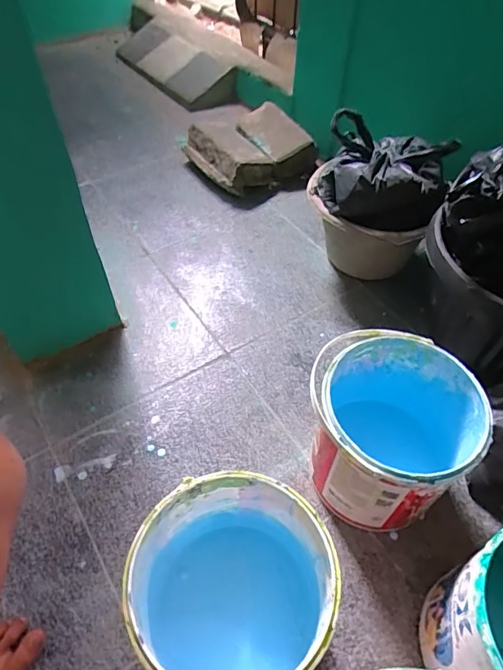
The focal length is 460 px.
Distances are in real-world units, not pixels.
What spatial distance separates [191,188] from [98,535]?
0.77 meters

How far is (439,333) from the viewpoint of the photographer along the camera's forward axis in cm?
69.4

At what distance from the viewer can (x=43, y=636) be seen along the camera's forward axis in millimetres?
514

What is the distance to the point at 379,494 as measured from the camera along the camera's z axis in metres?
0.51

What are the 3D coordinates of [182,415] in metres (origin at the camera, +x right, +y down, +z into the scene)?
(-0.106, 0.123, 0.711)

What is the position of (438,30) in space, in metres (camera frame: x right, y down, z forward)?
(0.414, -0.676, 1.025)

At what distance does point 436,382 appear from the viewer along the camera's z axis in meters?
0.59

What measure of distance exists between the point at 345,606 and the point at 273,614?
0.10 metres

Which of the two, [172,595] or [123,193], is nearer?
[172,595]

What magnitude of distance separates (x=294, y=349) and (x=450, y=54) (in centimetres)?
85.1

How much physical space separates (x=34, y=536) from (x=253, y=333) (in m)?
0.44

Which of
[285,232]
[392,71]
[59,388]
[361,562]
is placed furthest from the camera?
[392,71]

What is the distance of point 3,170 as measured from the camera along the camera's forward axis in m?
0.53

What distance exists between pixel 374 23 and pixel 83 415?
3.139 feet

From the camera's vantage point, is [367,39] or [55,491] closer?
[55,491]

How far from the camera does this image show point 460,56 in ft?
3.62

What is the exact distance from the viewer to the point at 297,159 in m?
1.07

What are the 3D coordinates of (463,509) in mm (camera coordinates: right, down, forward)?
(286, 235, 622)

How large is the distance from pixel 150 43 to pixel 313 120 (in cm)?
72.6

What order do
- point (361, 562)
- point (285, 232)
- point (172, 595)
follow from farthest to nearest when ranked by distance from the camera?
point (285, 232)
point (361, 562)
point (172, 595)

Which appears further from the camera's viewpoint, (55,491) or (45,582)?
(55,491)

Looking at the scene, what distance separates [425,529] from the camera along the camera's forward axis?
1.964 ft

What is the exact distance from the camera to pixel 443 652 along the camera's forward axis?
46.7 centimetres
